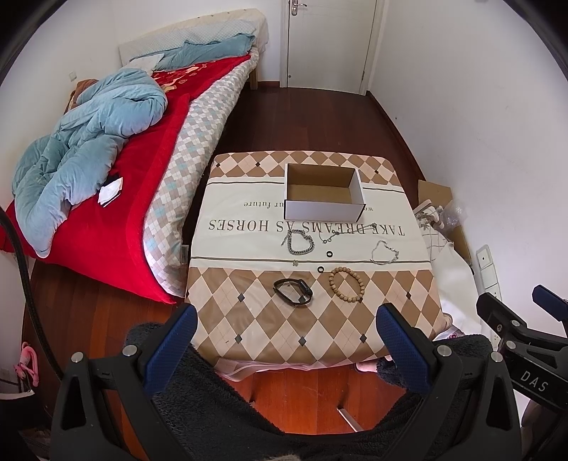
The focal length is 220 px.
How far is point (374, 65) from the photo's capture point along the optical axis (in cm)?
154.3

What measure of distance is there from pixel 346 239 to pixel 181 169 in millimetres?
508

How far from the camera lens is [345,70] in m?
1.663

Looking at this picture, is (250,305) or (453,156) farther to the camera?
(453,156)

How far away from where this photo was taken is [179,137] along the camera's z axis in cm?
63.8

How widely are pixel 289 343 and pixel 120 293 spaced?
3.021 feet

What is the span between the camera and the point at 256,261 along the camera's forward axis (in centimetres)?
45.3

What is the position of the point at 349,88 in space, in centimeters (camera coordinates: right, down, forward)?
(68.7, -163.2, 185.4)

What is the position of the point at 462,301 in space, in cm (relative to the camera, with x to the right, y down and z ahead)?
(68.6, 23.8, 61.4)

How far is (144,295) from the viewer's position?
1.995 feet

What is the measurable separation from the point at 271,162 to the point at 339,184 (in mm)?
208

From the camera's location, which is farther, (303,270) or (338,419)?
(338,419)

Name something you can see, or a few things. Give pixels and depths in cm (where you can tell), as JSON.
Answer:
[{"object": "wooden bead bracelet", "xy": [346, 284]}, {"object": "closed door", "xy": [328, 38]}, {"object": "open white cardboard box", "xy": [324, 210], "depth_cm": 47.1}, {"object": "cloth-covered table", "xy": [269, 329], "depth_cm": 38.4}, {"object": "thin necklace", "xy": [346, 231]}, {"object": "silver chain bracelet", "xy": [299, 242]}]

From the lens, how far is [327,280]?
1.431ft

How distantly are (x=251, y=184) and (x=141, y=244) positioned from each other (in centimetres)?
32.6

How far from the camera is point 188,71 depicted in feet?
3.651

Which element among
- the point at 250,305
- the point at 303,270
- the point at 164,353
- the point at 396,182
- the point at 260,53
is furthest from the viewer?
the point at 260,53

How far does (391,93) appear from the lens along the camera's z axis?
1394mm
